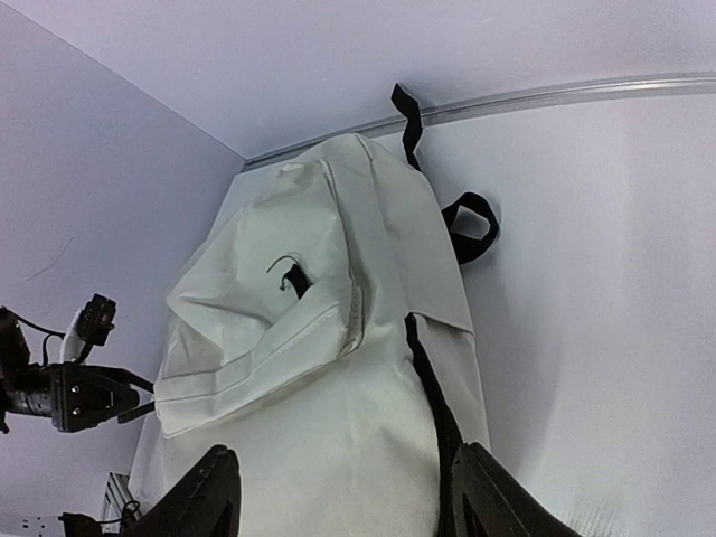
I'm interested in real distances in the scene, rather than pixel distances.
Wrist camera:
Pixel [458, 17] and pixel [272, 97] are 0.335 m apart.
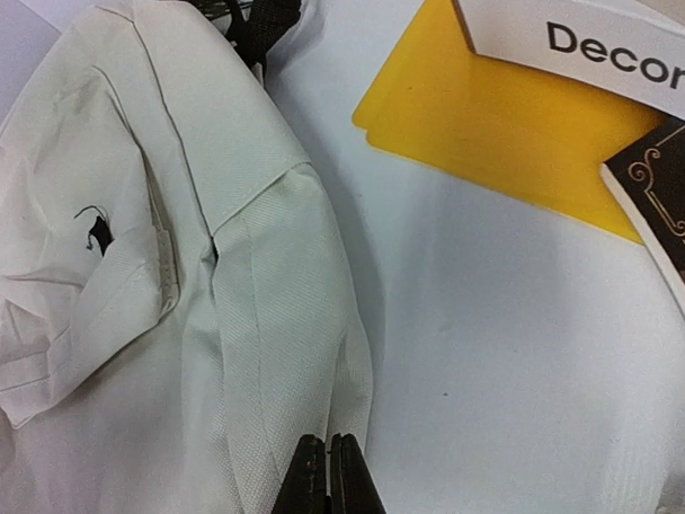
Pixel [374, 254] and pixel [509, 357] are 0.066 m apart.
